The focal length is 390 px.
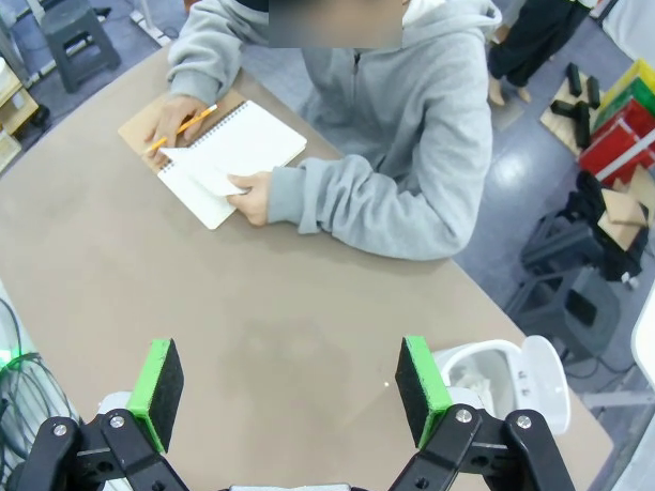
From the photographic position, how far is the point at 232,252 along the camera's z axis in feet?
1.872

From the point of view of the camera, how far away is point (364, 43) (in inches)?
20.32

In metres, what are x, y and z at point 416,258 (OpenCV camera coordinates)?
(0.131, 0.018, 0.561)

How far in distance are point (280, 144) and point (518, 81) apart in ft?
5.534

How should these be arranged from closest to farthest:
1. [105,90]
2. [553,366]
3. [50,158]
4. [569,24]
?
[553,366] < [50,158] < [105,90] < [569,24]

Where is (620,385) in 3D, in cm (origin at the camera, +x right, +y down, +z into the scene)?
(144.5, 67.8, 144.4)

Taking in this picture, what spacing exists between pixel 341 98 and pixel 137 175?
0.406m

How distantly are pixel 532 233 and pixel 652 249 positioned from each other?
3.192 feet

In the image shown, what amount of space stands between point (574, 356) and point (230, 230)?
4.150ft

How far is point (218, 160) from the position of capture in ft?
2.016

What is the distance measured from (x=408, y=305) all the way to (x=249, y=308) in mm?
233

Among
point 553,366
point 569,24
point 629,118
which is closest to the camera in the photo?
point 553,366

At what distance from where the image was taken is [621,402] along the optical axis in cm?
82.6

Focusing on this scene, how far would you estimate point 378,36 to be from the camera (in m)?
0.499

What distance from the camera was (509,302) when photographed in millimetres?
1536

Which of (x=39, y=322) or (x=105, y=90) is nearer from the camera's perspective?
(x=39, y=322)

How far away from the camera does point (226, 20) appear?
0.635m

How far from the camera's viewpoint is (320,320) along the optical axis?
1.809 ft

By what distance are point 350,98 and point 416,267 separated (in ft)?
1.102

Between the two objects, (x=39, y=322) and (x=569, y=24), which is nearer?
(x=39, y=322)

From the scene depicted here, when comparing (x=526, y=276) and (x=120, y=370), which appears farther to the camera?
(x=526, y=276)

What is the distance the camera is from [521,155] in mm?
1796

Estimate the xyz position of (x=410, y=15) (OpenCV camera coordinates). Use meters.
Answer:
(0.120, -0.334, 0.489)
